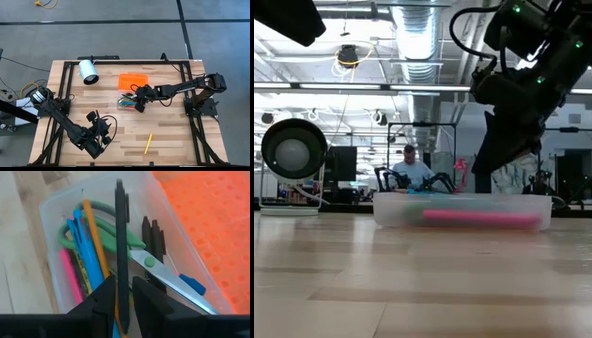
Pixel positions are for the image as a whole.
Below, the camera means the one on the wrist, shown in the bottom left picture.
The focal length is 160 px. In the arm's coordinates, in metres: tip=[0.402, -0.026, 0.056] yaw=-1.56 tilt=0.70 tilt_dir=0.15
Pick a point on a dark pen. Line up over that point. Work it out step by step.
Dark pen: pixel (121, 239)
Where the gripper would land: (124, 282)
Offset right in the image ≈ -0.001 m
Offset up in the image ≈ 0.031 m
Image right, in the arm's axes = (cos(yaw), sin(yaw)) = (cos(-1.56), sin(-1.56)) = (0.011, -1.000)
Image up, in the arm's axes = (-sin(yaw), cos(yaw)) = (1.000, 0.011)
Move = offset right × image right + offset up × image up = -0.001 × (0.011, -1.000) + 0.031 × (1.000, 0.011) = (0.031, 0.001) m
New position = tip + move = (0.402, -0.026) + (0.031, 0.001) = (0.433, -0.025) m
Distance to move = √(0.031² + 0.001²) = 0.031 m
Lined up to begin with (within 0.02 m)? 0.031 ≥ 0.02, so no
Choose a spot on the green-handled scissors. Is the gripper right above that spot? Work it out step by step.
Green-handled scissors: pixel (132, 244)
Where the gripper would land: (124, 282)
Offset right in the image ≈ 0.008 m
Offset up in the image ≈ 0.045 m
Image right, in the arm's axes = (cos(yaw), sin(yaw)) = (cos(-1.56), sin(-1.56)) = (0.011, -1.000)
Image up, in the arm's axes = (-sin(yaw), cos(yaw)) = (1.000, 0.011)
Move = offset right × image right + offset up × image up = 0.008 × (0.011, -1.000) + 0.045 × (1.000, 0.011) = (0.045, -0.008) m
New position = tip + move = (0.402, -0.026) + (0.045, -0.008) = (0.447, -0.034) m
Distance to move = √(0.045² + (-0.008)²) = 0.046 m
Lined up (within 0.02 m)? 0.046 ≥ 0.02, so no
